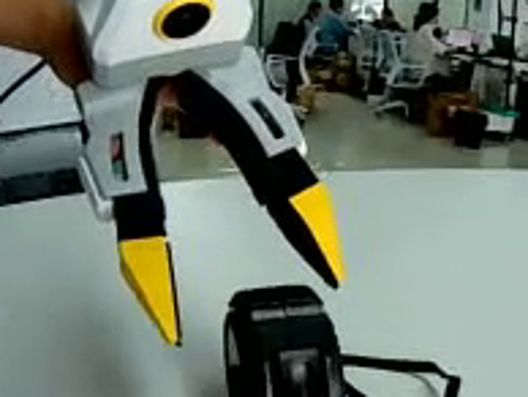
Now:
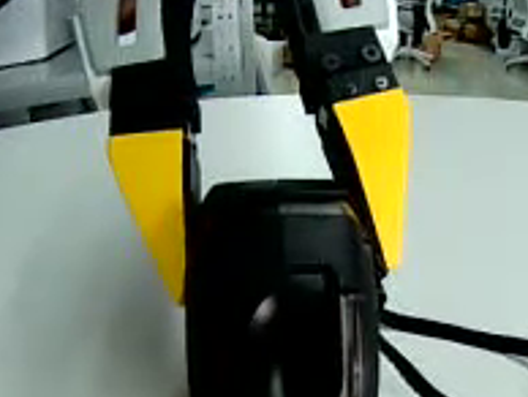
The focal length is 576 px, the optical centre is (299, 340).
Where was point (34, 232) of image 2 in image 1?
[32, 308]
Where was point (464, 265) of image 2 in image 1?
[366, 314]
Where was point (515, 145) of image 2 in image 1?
[395, 212]
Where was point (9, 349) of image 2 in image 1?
out of view
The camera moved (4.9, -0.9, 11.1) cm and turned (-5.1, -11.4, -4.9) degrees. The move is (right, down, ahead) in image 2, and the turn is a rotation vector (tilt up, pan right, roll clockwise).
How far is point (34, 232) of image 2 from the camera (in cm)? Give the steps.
Same point in image 1: (32, 308)
Lens distortion: too large to triangulate
Depth ~ 32.8 cm
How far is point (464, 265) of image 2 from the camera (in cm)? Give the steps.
Same point in image 1: (366, 314)
Lens distortion: too large to triangulate
Depth ~ 28.3 cm
